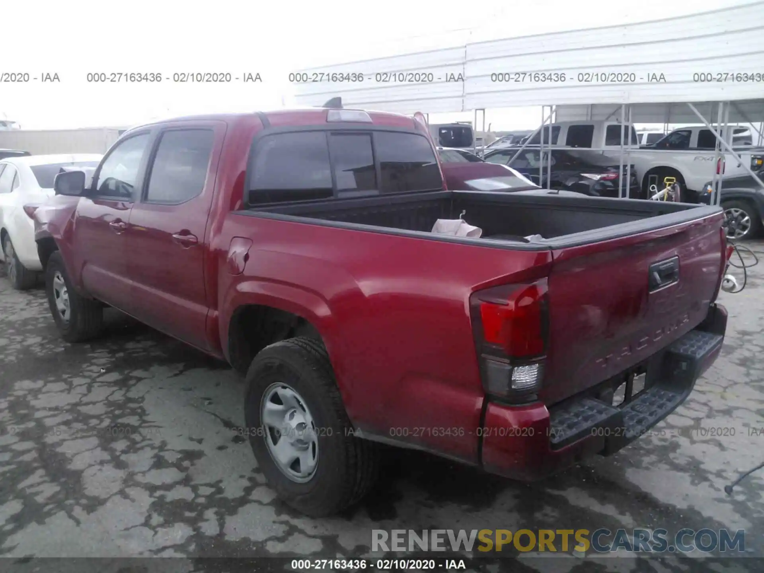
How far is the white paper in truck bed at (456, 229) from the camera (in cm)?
403.9
